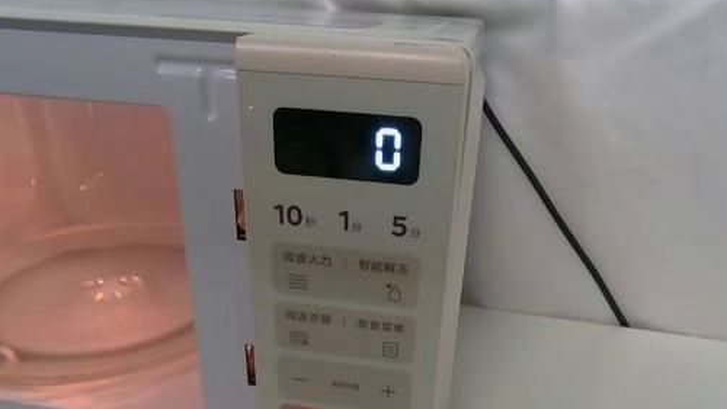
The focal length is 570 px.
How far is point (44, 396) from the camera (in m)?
0.31
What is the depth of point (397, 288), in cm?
22.9
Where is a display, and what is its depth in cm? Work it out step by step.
Pixel: (317, 144)
Edge pixels: (273, 139), (419, 151)
Size in the image = sqrt((419 - 273)^2 + (151 - 139)^2) = 146 px
Actual size: about 5.4 cm
Distance = focal length * actual size / size in the image = 570 * 5.4 / 146 = 21.1 cm
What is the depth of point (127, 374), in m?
0.34
